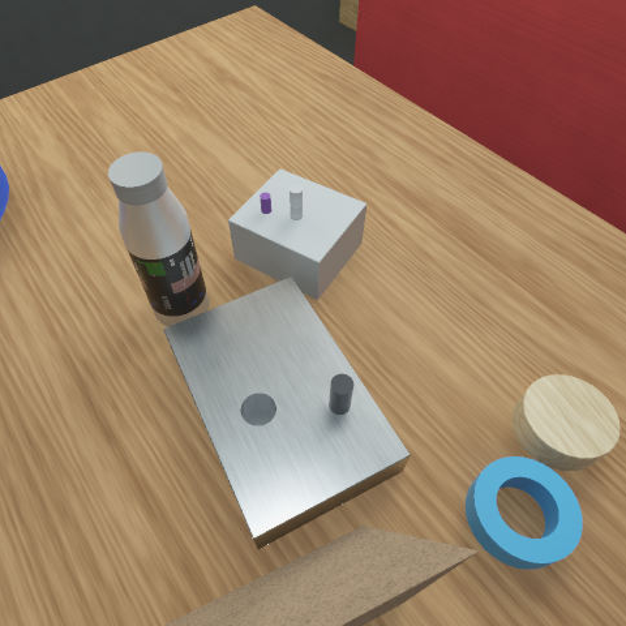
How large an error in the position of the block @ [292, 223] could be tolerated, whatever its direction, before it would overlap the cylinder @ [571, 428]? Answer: 15.1 centimetres
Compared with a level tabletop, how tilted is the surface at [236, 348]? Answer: 0 deg
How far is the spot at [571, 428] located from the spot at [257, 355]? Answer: 19.0 centimetres
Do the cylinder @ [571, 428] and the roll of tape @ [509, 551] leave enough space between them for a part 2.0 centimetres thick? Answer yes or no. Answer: no
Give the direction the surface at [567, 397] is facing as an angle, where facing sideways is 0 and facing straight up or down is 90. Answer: 90 deg
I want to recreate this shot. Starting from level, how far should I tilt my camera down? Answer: 55 deg
